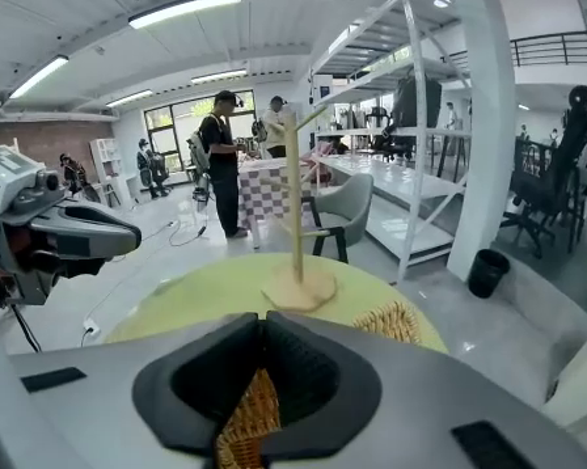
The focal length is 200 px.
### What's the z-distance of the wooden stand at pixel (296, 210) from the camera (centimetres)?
That's 35 centimetres.

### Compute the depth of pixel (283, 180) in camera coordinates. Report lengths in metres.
1.67 metres.

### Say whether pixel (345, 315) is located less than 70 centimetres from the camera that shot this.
yes

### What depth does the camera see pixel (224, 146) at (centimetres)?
The depth is 163 centimetres.

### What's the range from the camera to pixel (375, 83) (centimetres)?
The depth is 133 centimetres.

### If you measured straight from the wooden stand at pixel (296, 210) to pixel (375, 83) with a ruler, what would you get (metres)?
~1.68 metres

